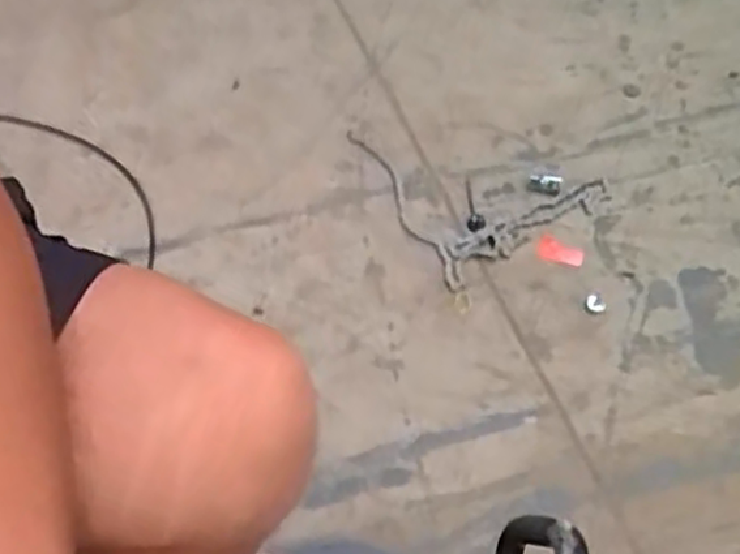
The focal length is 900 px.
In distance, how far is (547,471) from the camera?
85.1 centimetres

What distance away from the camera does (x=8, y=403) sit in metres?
0.283

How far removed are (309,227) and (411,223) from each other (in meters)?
0.115

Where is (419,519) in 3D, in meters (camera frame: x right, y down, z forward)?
(0.047, 0.223, 0.846)

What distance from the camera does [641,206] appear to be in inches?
39.34

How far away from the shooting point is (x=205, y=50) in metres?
1.167

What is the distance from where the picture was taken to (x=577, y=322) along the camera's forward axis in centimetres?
93.5

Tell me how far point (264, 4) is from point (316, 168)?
0.276 metres

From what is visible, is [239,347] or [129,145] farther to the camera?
[129,145]

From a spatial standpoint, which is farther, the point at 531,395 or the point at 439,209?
the point at 439,209

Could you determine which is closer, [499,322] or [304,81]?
[499,322]

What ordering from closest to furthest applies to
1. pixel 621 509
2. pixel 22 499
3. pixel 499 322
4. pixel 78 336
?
pixel 22 499 → pixel 78 336 → pixel 621 509 → pixel 499 322

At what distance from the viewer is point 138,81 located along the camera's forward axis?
1.171 m

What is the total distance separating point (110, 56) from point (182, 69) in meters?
0.111

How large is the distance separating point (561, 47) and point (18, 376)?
0.958m

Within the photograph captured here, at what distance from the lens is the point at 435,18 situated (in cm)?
122.2

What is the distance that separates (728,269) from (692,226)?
6.6cm

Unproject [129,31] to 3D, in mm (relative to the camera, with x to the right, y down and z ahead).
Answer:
(-314, -325, 1214)

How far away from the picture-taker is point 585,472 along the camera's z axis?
84.5 cm

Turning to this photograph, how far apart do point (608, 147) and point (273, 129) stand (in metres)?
0.406

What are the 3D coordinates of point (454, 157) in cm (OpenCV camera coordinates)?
(10.1, -14.2, 105.7)

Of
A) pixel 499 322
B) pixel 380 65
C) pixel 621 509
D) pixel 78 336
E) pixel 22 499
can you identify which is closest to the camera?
pixel 22 499

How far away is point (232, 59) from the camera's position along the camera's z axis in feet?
3.768
